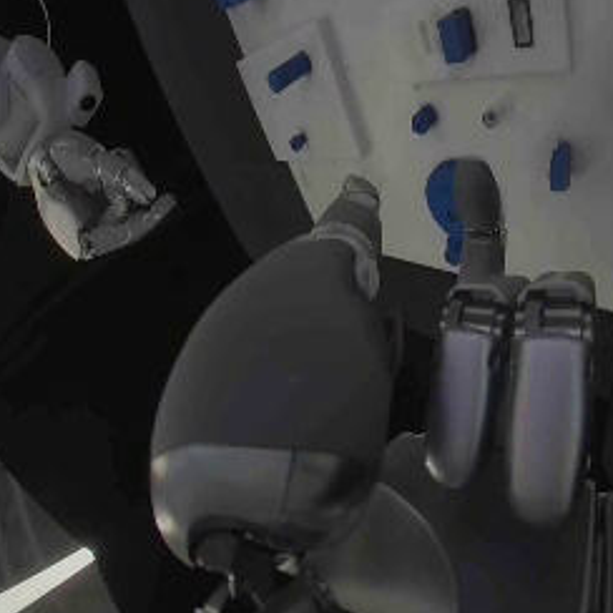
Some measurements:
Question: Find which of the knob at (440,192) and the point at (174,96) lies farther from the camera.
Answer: point at (174,96)

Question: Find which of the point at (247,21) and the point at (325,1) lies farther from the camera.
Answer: point at (247,21)

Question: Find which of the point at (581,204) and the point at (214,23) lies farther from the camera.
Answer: point at (214,23)

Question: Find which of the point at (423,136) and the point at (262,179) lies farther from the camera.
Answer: point at (262,179)

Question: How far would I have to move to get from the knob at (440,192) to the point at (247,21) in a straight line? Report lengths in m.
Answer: 0.253

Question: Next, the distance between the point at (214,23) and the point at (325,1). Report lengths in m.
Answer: 0.219

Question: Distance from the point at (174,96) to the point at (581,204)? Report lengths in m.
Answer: 0.697

